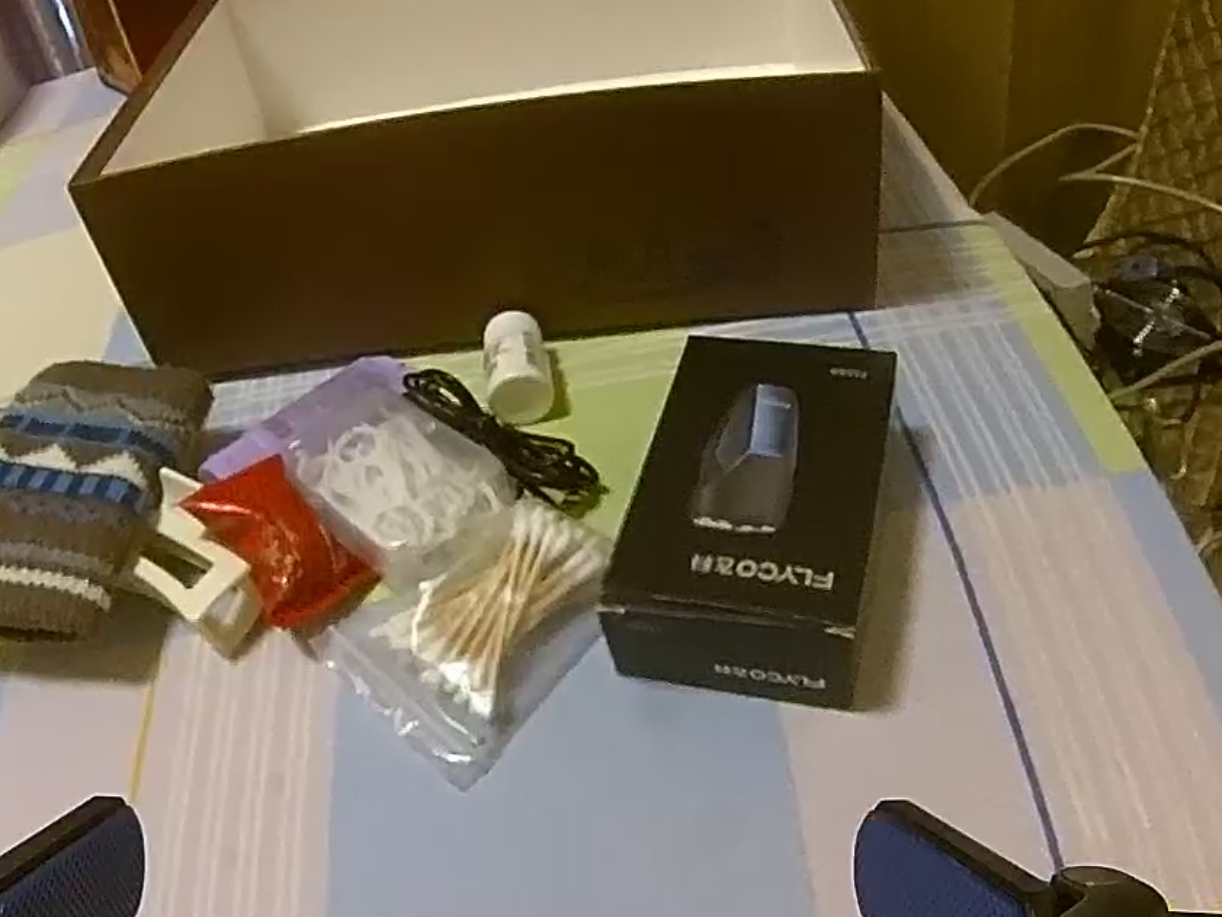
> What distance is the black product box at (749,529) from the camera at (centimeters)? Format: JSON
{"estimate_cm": 32.8}
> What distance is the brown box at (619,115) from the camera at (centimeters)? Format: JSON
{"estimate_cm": 38.8}
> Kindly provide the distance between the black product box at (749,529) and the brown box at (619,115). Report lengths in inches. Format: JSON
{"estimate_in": 6.8}
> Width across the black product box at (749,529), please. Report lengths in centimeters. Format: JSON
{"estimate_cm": 7.7}
